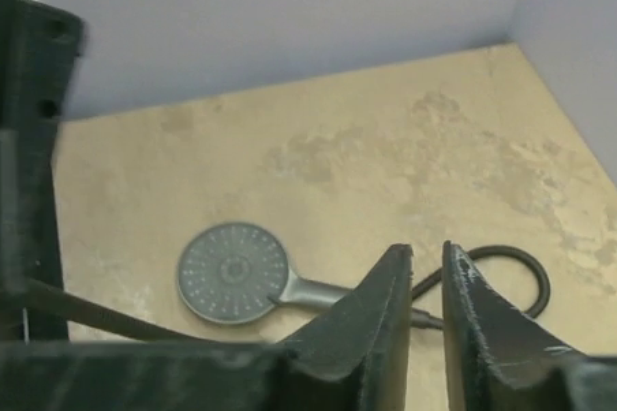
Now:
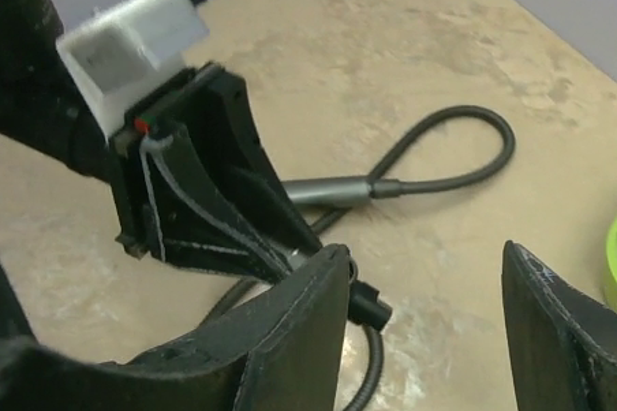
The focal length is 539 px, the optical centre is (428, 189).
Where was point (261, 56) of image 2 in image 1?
[338, 147]
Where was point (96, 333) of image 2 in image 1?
hidden
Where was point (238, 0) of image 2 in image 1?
[333, 86]
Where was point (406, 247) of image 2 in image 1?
[418, 378]
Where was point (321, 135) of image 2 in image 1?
[371, 242]
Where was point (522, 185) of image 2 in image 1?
hidden
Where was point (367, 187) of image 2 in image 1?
hidden
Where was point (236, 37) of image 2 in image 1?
[322, 123]
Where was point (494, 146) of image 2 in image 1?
[529, 297]
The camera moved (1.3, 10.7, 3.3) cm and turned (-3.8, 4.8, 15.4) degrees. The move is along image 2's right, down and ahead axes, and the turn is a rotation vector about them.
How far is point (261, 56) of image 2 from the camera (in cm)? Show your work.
In image 1: (338, 147)
Lens distortion: small
With the camera's turn undone = (338, 147) rotated by (3.8, -4.8, -15.4) degrees = (278, 142)
Disparity in y = 142 - 56 = 86 px
Pixels from centre = 142 - 189 = -47 px
Depth = (focal length * move down - pixels from centre * move ahead) / disparity = (539 * 10.7 - (-47) * 3.3) / 86 = (5767.3 - (-155.1)) / 86 = 5922.4 / 86 = 68.9 cm
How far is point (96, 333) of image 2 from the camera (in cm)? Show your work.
In image 1: hidden, so can't triangulate
Estimated depth: about 48.0 cm
